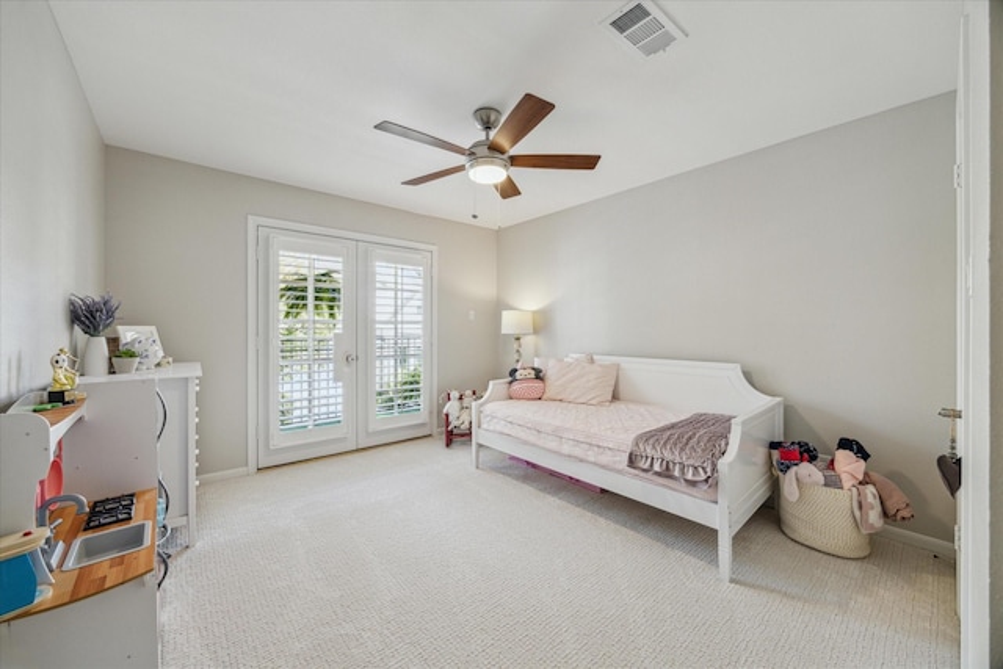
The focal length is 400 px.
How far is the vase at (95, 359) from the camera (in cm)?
208.4
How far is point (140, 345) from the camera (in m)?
2.53
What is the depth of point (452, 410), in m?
4.17
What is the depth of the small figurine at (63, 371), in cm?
151.4
